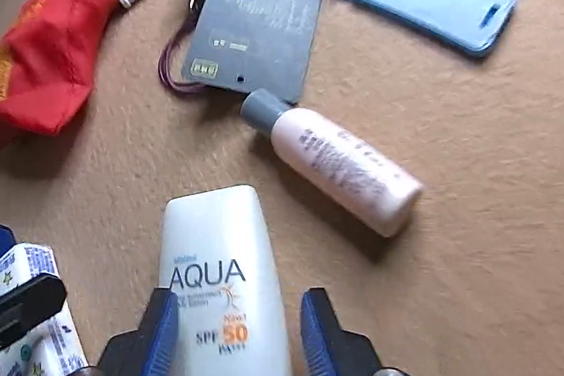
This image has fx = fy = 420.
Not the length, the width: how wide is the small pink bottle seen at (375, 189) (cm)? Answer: ~2.0 centimetres
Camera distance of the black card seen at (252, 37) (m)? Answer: ~0.166 metres
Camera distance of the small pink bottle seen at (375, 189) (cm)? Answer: ~11.8 centimetres
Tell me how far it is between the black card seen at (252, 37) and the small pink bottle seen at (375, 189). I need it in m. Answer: ~0.087 metres
